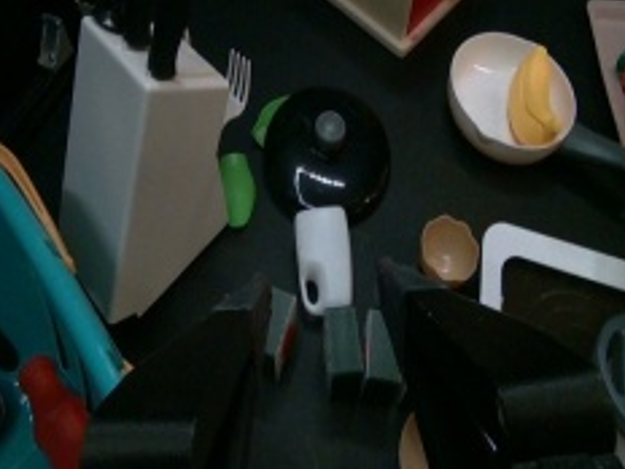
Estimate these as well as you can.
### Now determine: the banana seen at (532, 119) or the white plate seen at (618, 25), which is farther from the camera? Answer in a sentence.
When the banana seen at (532, 119) and the white plate seen at (618, 25) are compared by camera distance, the farther is the white plate.

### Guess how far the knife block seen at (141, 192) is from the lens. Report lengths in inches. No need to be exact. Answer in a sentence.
The range from the camera to the knife block seen at (141, 192) is 10 inches.

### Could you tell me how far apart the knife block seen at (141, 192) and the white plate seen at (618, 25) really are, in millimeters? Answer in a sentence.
The knife block seen at (141, 192) and the white plate seen at (618, 25) are 539 millimeters apart.

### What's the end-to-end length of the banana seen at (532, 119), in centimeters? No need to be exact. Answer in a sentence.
Based on the photo, the length of the banana seen at (532, 119) is estimated at 8 centimeters.

